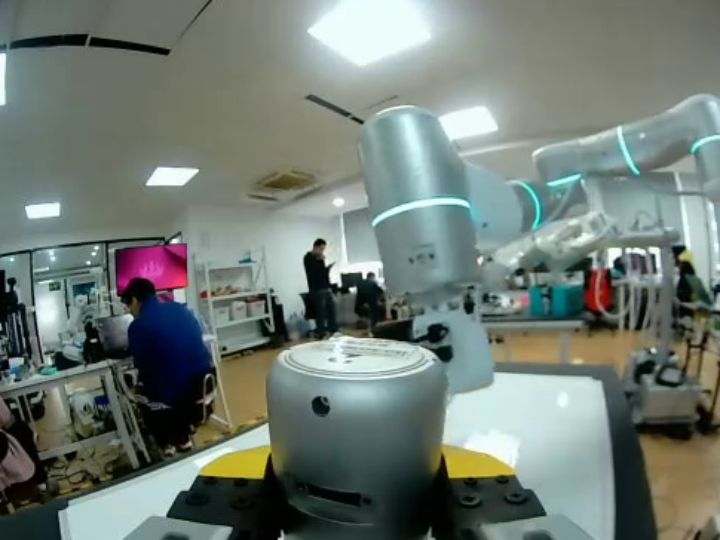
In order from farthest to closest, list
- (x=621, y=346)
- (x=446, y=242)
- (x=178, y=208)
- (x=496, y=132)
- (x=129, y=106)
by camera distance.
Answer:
1. (x=178, y=208)
2. (x=496, y=132)
3. (x=621, y=346)
4. (x=129, y=106)
5. (x=446, y=242)

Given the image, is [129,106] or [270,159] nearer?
[129,106]

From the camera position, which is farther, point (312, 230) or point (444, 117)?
point (312, 230)

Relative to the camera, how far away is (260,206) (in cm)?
549.6

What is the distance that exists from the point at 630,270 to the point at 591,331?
1.155 metres

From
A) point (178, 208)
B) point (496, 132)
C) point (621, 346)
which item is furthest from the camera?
point (178, 208)

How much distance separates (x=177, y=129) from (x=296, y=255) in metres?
3.650

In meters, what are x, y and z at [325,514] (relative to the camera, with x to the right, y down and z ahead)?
(-0.009, 0.064, 0.064)

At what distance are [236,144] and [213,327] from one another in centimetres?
269.8

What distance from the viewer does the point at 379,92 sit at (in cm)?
247.3

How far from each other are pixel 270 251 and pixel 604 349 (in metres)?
5.356

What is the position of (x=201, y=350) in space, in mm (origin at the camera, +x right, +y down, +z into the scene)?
(-843, 404, 1471)

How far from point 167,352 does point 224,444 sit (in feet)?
3.677

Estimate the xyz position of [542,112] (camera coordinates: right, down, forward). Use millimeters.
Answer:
(1905, -1767, 2641)

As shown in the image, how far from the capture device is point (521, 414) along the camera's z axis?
46.5 cm

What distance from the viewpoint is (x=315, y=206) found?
227.45 inches

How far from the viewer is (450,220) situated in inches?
10.57

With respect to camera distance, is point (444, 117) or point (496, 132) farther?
point (496, 132)

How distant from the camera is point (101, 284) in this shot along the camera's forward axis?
2.240m

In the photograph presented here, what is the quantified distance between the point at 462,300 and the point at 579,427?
14.08 inches

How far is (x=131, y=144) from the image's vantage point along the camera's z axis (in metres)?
2.392

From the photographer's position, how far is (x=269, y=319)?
5233mm

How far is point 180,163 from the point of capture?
3170 millimetres
